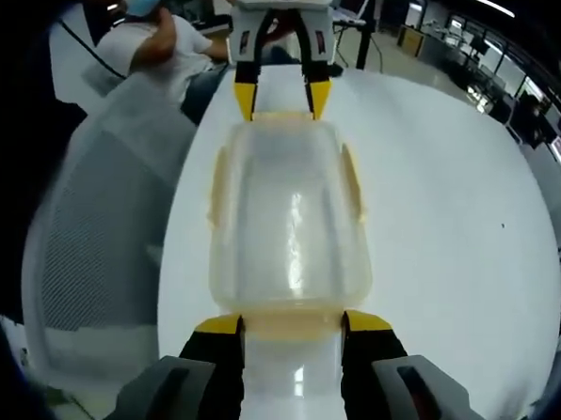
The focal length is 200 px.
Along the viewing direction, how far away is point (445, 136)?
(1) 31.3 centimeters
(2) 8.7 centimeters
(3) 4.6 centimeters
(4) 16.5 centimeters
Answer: (1)
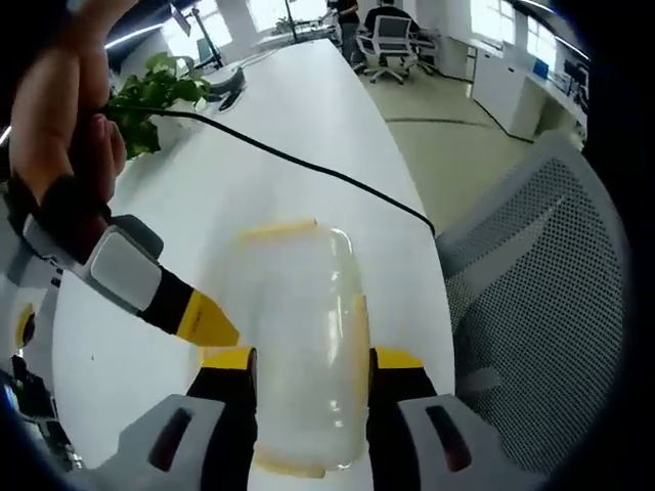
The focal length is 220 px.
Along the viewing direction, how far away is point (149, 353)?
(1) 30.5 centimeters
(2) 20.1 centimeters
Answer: (2)
